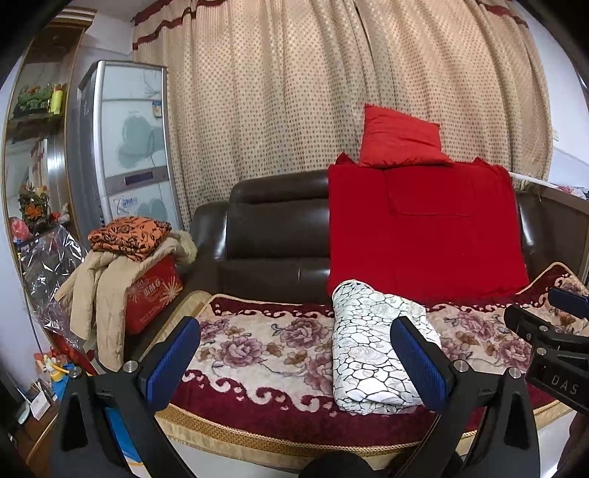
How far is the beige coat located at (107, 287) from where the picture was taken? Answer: 17.9 in.
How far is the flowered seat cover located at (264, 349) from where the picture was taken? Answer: 22.0 in.
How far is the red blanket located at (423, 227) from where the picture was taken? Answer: 28.4 in.
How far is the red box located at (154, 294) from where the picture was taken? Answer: 24.8 in.
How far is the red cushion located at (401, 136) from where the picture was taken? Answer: 31.4 in.
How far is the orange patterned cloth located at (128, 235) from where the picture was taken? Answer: 21.6 in.
